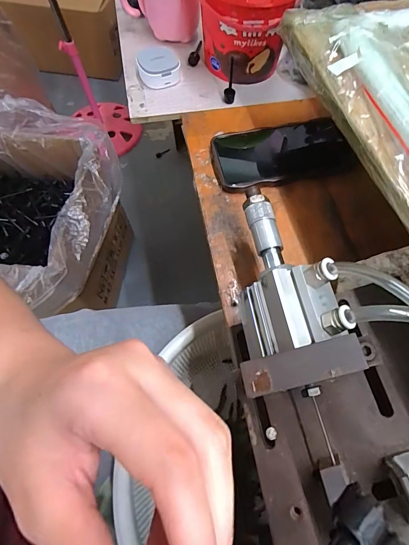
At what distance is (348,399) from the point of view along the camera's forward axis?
24.3cm

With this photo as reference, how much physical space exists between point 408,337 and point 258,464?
0.142 meters

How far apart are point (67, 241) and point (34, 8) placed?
1.041 m

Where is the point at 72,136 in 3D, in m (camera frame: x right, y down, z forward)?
(-0.302, -0.320, 0.736)

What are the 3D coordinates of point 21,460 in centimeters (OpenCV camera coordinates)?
(-6.7, 6.7, 14.2)

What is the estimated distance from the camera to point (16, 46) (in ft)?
3.191

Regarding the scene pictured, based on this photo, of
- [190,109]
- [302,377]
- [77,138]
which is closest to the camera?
[302,377]

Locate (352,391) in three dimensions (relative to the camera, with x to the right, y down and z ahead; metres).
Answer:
(0.107, 0.082, 0.243)

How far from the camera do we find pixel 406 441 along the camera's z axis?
0.741ft

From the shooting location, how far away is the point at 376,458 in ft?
0.752

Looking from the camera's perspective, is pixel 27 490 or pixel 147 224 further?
pixel 147 224

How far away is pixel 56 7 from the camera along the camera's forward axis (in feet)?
3.370

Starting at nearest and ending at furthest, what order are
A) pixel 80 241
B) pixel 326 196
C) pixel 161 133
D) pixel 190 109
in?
pixel 326 196, pixel 190 109, pixel 80 241, pixel 161 133

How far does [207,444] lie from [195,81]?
439 mm

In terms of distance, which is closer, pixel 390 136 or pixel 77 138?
pixel 390 136

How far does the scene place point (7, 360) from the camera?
191 millimetres

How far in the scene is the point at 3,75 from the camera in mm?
979

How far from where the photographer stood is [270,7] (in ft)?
1.020

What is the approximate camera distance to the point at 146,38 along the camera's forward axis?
1.501 feet

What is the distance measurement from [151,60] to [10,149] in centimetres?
51.2

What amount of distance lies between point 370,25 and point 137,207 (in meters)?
1.128

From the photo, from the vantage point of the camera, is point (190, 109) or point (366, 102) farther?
point (190, 109)

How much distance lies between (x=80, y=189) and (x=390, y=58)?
592mm
